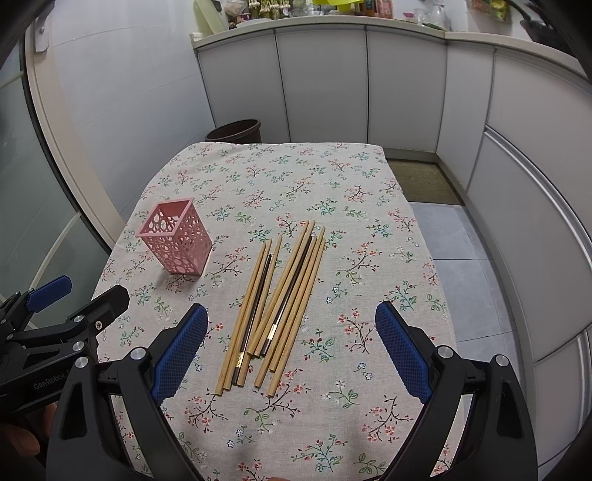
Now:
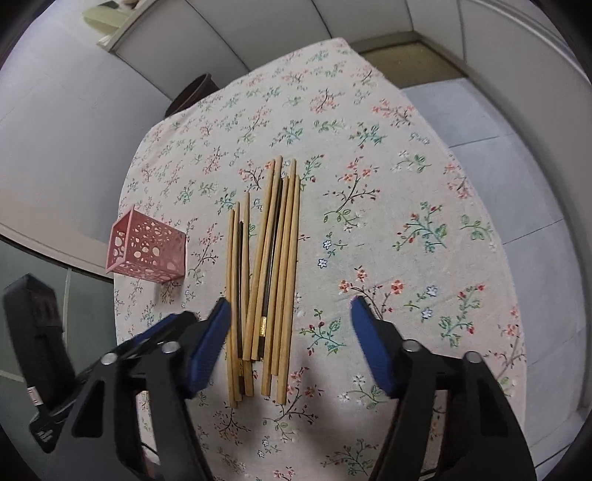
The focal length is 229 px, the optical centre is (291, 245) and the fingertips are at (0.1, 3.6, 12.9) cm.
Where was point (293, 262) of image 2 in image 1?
[308, 294]
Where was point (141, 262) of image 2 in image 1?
[179, 246]
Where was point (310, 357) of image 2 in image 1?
[305, 362]
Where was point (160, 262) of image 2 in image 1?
[191, 254]
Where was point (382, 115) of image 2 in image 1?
[393, 219]
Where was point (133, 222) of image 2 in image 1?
[187, 211]
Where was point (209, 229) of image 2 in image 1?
[238, 249]
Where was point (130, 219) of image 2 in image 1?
[187, 207]
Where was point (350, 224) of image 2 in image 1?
[354, 281]
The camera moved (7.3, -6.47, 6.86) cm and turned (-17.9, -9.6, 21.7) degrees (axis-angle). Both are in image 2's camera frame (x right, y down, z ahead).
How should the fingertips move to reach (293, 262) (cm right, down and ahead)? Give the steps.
Same point in image 1: (308, 294)
Lens distortion: small
With the camera's turn undone = (308, 294) rotated by (17.9, 9.6, -21.7) degrees = (350, 206)
Parallax in x = 350 − 293 = 57 px
Pixels from centre = 350 − 291 = 59 px
Depth = (focal length × move right − pixels from centre × move ahead) / parallax = (229 × 7.3 − 59 × 6.86) / 57 = (1671.7 − 404.74) / 57 = 1266.96 / 57 = 22.2 cm
Right of the camera = (x − centre x) × depth / focal length = (293 − 291) × 22.2 / 229 = 0.2 cm
Down from the camera = (y − centre y) × depth / focal length = (262 − 245) × 22.2 / 229 = 1.6 cm
Offset = (right, down, depth) − fingertips = (0.2, 1.6, 22.2) − (0.1, 3.6, 12.9) = (0.1, -2.0, 9.3) cm
Would the fingertips close on that exact spot? no
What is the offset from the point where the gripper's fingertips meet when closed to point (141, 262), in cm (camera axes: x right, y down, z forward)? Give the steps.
Same point in image 1: (179, 246)
Lens distortion: too large to triangulate
Estimated depth ≈ 23.6 cm
Right of the camera ≈ -18.4 cm
Down from the camera ≈ 2.1 cm
Offset = (right, down, depth) − fingertips = (-18.4, 2.1, 23.6) − (0.1, 3.6, 12.9) = (-18.5, -1.5, 10.7) cm
Would the fingertips close on that exact spot? no
